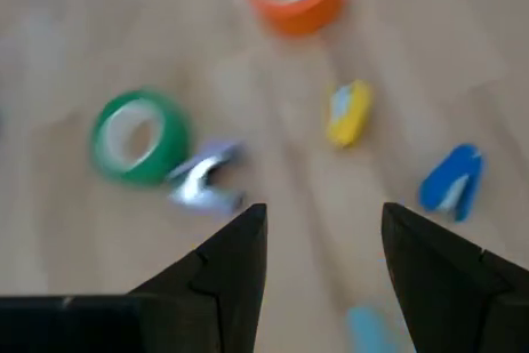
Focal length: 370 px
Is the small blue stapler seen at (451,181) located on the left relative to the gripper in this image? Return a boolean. false
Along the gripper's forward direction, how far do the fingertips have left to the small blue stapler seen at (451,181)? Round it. 7 cm
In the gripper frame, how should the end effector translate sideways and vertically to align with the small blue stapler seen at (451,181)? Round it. right by 7 cm, down by 2 cm
